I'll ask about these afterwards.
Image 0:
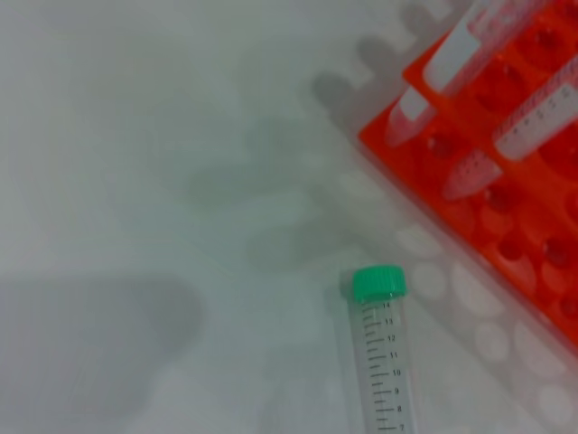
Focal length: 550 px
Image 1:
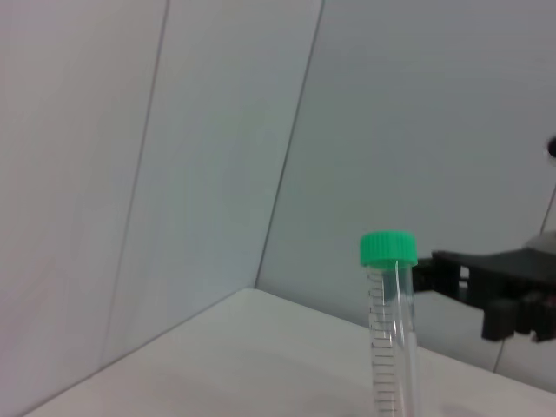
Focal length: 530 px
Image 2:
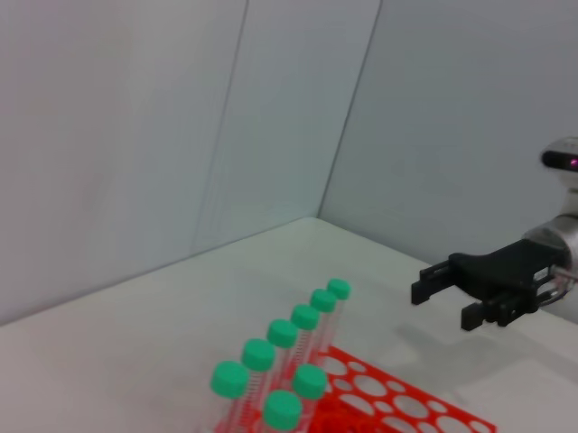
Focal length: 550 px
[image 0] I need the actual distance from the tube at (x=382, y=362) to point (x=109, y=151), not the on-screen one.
134 millimetres
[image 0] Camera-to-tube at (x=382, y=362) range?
211 millimetres
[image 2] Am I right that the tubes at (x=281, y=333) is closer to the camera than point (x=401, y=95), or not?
yes
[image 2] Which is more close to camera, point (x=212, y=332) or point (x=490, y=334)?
point (x=212, y=332)
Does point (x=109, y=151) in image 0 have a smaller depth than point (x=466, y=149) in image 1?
yes
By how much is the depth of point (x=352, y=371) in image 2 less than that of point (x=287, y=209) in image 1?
407 millimetres
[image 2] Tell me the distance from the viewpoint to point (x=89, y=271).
569 millimetres
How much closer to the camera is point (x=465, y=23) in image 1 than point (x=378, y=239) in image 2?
261 millimetres
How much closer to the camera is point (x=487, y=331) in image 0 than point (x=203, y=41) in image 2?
357 millimetres
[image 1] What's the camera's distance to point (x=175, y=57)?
506 millimetres
